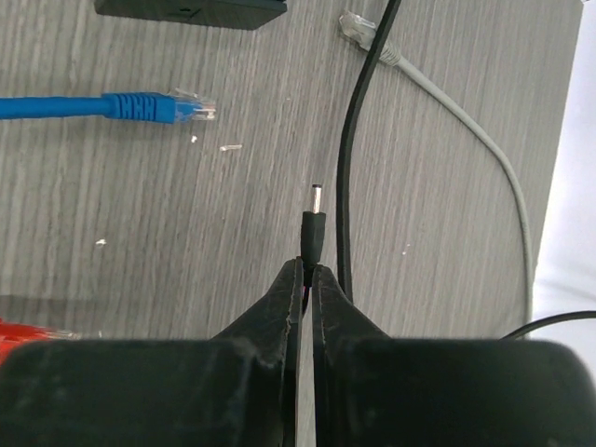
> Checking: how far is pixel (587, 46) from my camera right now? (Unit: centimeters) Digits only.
41.3
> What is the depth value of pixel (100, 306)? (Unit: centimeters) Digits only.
16.0
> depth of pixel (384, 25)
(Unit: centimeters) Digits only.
20.9
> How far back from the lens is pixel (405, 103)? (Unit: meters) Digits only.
0.254
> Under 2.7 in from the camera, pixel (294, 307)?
no
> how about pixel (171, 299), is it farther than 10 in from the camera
no
